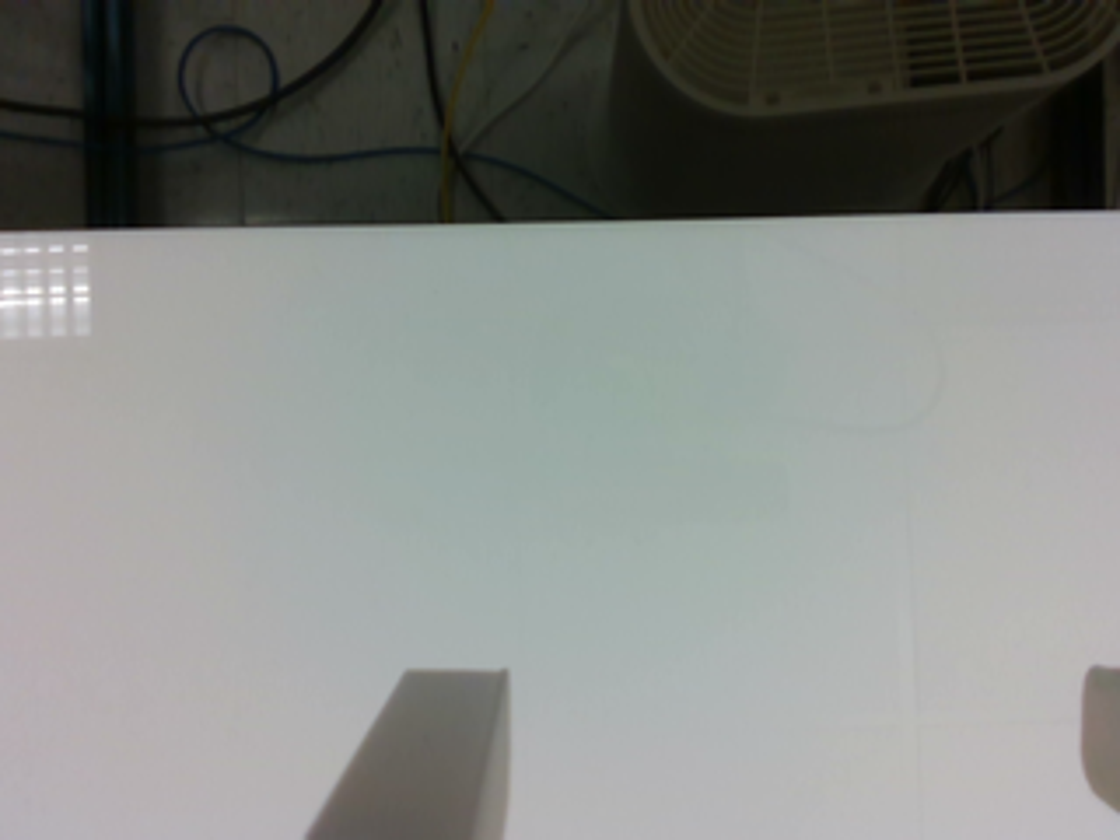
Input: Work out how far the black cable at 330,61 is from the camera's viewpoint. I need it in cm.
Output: 74.6 cm
